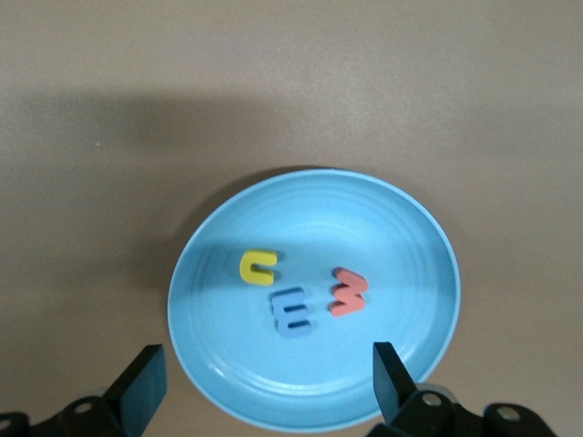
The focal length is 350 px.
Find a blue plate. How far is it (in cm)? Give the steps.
Position in the image: (410, 246)
Edges: (197, 386), (429, 213)
Size in the image = √((429 - 197)² + (386 - 213)²) = 289 px
Actual size ≈ 19.5 cm
Distance = focal length · actual size / size in the image = 350 · 19.5 / 289 = 23.6 cm
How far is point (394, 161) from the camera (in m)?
0.238
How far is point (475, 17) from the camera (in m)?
0.217
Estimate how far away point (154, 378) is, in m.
0.137
